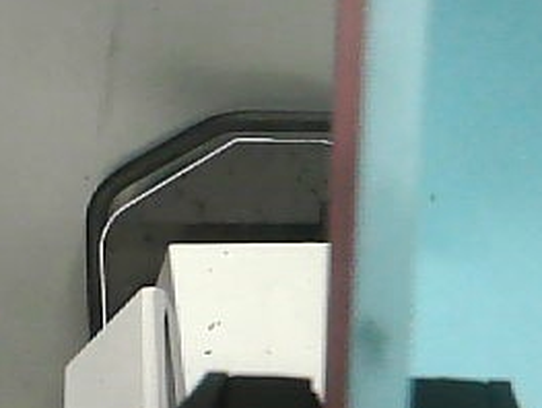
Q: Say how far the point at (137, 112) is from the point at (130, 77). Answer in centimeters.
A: 3.4
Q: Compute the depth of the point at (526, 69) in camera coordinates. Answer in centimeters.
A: 16.3
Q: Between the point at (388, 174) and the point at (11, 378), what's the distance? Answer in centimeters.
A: 98.3
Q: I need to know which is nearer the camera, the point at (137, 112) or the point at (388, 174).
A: point at (388, 174)
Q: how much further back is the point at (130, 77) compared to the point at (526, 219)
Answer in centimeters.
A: 81.8
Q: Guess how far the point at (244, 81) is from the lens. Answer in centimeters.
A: 100.0
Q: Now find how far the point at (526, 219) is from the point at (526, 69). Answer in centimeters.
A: 2.5
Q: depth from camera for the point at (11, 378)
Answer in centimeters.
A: 101.2
